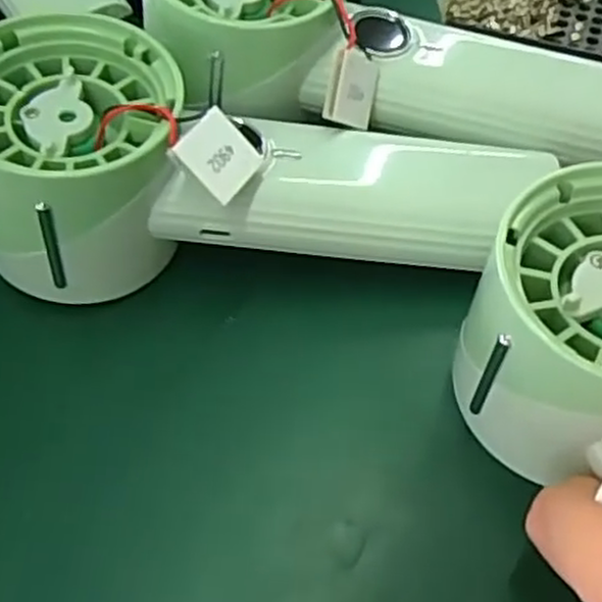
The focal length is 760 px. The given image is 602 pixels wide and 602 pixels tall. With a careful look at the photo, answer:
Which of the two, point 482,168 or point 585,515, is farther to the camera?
point 482,168

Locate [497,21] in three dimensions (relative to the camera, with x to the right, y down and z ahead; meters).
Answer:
(0.072, -0.102, 0.280)

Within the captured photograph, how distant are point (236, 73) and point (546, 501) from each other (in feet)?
0.488

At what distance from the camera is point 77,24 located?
8.66 inches

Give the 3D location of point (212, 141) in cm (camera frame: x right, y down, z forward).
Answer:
(-2.4, -4.3, 20.3)

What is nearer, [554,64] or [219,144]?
[219,144]

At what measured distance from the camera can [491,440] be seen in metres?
0.208

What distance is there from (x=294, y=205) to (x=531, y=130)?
0.276 feet

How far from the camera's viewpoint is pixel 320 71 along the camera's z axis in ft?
0.795

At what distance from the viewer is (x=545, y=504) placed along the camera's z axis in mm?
173

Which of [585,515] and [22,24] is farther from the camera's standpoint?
[22,24]

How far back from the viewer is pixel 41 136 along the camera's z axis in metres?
0.207

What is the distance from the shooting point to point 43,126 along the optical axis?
0.209 metres

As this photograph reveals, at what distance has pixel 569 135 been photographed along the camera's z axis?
24.5 centimetres

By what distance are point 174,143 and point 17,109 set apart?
0.051 meters

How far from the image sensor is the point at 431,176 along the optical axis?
0.765 ft

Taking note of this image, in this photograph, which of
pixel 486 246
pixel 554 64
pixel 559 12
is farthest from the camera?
pixel 559 12

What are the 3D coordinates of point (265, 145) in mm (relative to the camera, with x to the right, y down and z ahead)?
(-10, -45, 222)

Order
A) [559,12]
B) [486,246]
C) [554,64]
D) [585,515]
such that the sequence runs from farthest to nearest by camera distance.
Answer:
[559,12] → [554,64] → [486,246] → [585,515]

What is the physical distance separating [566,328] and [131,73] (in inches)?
5.54

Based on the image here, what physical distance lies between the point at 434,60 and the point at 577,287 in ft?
0.326

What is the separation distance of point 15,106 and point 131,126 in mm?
34

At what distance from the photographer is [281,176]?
0.722 ft
